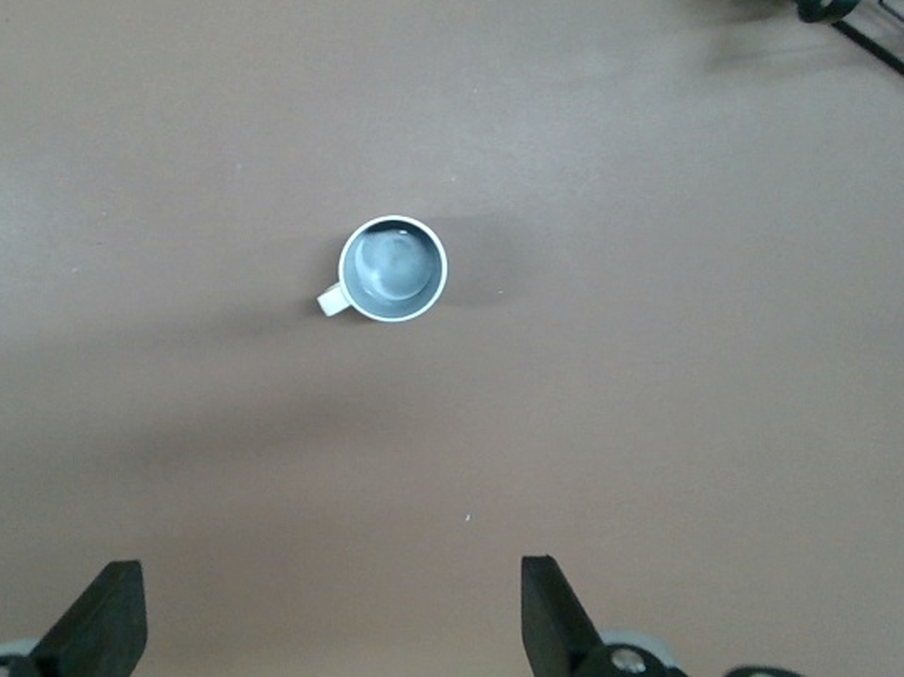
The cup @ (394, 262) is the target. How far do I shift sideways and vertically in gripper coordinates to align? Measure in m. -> Right 0.030 metres, up 0.077 metres.
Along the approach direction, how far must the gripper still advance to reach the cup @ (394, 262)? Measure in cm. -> Around 43.0 centimetres.
